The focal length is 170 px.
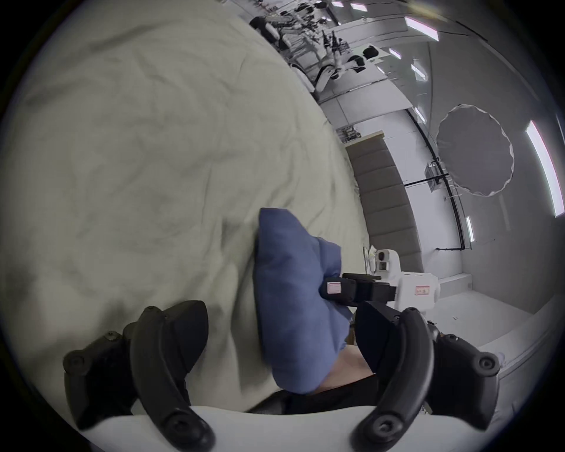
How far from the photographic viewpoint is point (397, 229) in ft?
3.059

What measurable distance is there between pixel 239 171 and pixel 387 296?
0.271m

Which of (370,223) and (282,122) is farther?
(370,223)

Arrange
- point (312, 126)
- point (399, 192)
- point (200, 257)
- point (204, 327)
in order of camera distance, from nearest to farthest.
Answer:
point (204, 327)
point (200, 257)
point (312, 126)
point (399, 192)

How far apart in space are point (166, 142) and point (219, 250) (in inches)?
3.90

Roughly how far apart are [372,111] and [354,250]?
112.16 inches

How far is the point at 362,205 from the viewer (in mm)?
1109

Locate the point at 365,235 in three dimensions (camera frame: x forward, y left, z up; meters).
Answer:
(0.911, -0.486, -0.051)

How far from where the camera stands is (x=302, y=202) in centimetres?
28.0

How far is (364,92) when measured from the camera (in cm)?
227.2

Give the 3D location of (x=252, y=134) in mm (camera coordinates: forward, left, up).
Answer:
(201, 41, 124)

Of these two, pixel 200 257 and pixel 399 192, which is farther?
pixel 399 192

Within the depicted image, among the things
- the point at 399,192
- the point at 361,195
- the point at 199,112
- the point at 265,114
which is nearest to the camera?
the point at 199,112

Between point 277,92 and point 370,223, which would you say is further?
point 370,223

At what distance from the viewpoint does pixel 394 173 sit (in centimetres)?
100.1

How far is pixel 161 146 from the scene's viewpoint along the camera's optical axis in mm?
98

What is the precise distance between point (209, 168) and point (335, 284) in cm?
22.5

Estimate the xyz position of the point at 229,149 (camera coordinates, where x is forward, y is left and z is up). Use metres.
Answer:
(0.161, 0.057, 0.083)

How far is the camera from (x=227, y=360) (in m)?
0.101

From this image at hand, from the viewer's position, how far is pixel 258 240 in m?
0.166

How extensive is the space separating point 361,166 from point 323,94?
294.9cm

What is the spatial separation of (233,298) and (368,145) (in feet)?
4.812

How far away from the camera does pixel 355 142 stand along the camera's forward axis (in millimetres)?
1245
